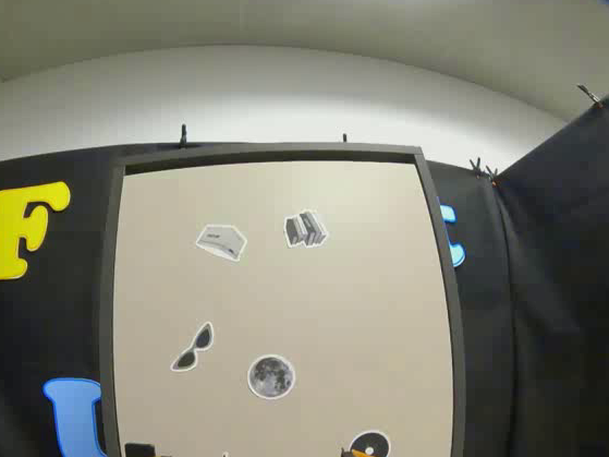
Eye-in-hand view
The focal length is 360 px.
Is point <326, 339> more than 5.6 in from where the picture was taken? yes
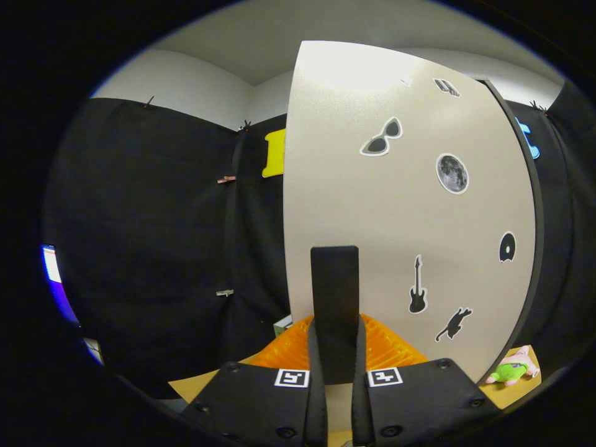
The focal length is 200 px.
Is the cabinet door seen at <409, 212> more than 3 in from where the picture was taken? yes
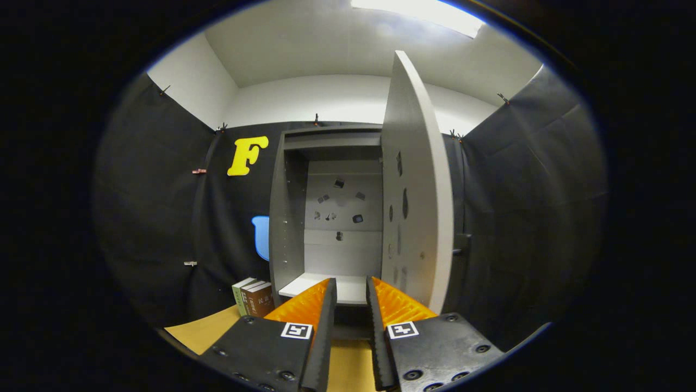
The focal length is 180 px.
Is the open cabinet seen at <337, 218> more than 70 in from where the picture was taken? no
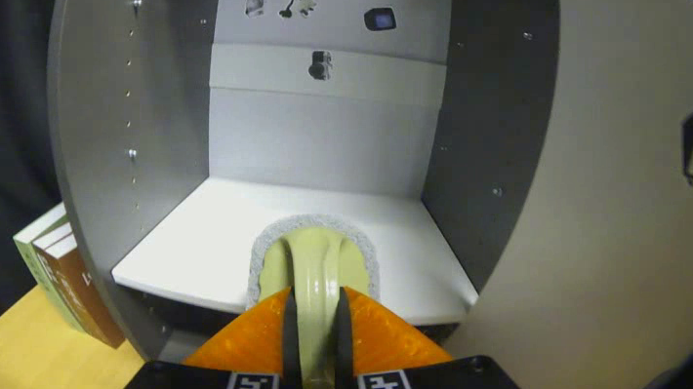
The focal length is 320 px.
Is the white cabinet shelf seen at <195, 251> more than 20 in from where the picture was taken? no
